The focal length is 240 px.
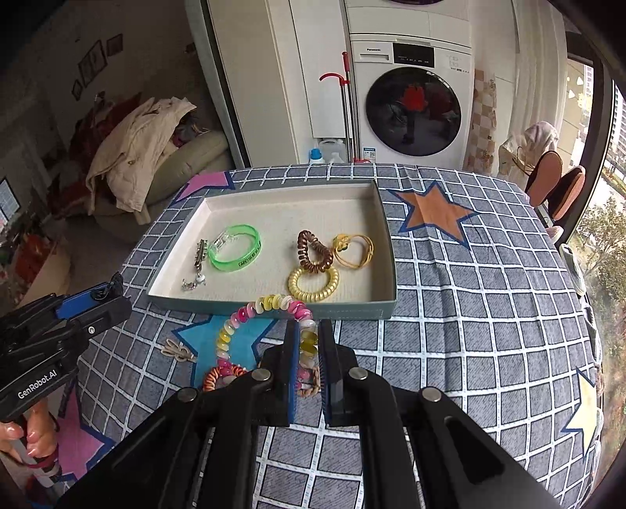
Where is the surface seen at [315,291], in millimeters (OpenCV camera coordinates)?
(10, 26, 261)

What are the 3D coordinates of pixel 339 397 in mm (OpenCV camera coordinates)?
(11, 44, 72)

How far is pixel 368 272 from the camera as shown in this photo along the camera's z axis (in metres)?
0.27

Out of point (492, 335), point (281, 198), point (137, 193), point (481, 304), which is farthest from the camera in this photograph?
point (137, 193)

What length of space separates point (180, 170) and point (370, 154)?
96.0 centimetres

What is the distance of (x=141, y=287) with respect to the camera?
1.045 feet

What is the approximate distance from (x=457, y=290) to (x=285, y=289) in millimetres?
197

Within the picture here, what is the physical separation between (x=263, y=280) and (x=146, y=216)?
3.424 feet

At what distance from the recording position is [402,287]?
0.25 metres

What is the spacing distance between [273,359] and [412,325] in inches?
7.02

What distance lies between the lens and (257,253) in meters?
0.31

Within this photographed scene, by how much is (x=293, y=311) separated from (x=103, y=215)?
4.960 ft

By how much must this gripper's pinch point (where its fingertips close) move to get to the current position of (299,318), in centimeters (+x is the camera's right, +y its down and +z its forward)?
(-0.5, -0.8, 0.2)

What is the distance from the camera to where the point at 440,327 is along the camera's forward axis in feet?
0.70

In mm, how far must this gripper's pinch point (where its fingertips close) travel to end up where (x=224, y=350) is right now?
58

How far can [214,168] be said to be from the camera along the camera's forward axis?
102.1 cm

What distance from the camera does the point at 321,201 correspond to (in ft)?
1.21

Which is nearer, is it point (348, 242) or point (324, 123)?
point (348, 242)

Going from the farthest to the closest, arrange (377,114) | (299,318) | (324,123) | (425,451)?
1. (324,123)
2. (377,114)
3. (299,318)
4. (425,451)

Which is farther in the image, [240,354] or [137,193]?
[137,193]

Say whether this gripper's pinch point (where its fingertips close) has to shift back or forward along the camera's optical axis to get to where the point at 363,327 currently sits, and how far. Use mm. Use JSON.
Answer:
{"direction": "forward", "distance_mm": 101}

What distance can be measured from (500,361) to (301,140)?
117.0cm

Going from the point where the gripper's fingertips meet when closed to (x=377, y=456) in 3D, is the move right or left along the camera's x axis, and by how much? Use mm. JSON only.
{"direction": "right", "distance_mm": 16}

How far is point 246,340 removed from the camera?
23.7 centimetres

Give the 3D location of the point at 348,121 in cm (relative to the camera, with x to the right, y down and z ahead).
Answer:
(19.1, -66.7, 94.9)

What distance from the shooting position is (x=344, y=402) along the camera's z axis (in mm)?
72

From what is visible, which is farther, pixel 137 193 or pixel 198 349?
pixel 137 193
